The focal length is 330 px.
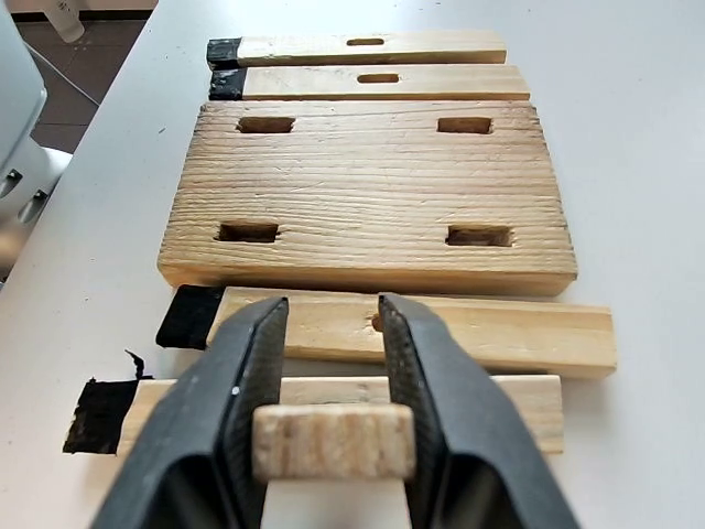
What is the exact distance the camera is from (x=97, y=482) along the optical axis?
0.143 meters

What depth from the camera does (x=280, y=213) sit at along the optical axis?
6.80 inches

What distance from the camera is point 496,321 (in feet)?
0.483

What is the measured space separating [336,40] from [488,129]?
146 mm

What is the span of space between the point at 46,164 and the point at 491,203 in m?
0.310

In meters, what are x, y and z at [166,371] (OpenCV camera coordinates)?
(-0.087, 0.043, 0.164)

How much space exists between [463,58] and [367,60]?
0.069 metres

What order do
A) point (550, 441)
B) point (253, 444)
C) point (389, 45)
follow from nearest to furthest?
point (253, 444) < point (550, 441) < point (389, 45)

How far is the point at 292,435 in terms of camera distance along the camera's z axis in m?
0.062

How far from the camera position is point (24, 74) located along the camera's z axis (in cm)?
21.0

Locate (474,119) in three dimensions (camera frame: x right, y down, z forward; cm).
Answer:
(7.6, -9.6, 19.6)

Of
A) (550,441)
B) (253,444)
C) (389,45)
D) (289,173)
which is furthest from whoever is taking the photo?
(389,45)

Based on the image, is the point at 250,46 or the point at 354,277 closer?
the point at 354,277

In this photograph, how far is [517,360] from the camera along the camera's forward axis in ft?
0.460

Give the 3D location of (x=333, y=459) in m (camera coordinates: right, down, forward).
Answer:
(-0.002, 0.032, 0.061)

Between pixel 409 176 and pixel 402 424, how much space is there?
14.5 centimetres

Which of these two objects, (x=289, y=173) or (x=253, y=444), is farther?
(x=289, y=173)

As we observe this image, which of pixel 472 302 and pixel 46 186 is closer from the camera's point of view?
pixel 472 302

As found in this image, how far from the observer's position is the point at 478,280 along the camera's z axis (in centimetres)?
15.9

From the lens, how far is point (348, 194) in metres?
0.175

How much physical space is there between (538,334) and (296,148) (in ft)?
0.510

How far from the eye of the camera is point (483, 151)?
18.3cm

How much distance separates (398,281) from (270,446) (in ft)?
0.372
